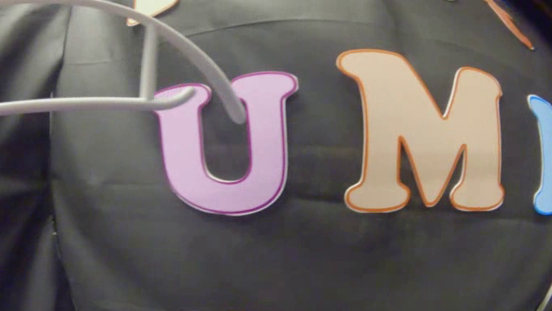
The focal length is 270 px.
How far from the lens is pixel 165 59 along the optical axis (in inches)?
21.20

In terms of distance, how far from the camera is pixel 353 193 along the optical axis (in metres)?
0.458

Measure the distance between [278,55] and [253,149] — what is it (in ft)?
0.728

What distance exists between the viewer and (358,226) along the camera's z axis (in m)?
0.453

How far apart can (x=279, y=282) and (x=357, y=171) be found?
0.281m

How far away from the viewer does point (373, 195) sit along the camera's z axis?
453 mm

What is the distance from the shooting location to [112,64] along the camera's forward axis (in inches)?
22.09

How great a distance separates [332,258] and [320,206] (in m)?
0.115

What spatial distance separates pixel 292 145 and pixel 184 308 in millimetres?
460

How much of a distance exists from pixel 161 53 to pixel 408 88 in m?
0.528

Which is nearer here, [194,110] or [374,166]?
[374,166]

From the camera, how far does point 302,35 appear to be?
473 mm

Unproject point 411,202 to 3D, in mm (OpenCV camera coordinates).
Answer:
(263, 81, 444)

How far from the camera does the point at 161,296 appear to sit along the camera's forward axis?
466 mm

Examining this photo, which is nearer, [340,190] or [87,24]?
[340,190]

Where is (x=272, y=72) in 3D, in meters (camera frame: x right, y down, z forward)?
(0.002, -0.182, 0.482)

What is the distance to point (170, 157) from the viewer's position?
499 millimetres

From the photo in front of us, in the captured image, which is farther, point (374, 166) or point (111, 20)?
point (111, 20)

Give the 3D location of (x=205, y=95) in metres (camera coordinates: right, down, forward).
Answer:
(-0.135, -0.143, 0.511)

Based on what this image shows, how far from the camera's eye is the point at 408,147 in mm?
431

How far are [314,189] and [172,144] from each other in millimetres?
299
